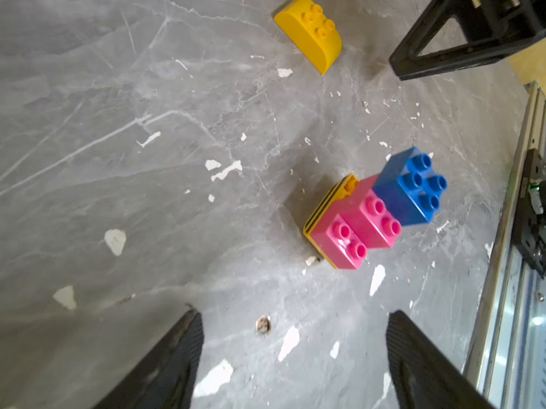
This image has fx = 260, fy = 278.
> I want to know the distance between the gripper fingertips and the blue brick at [413, 187].
92 mm
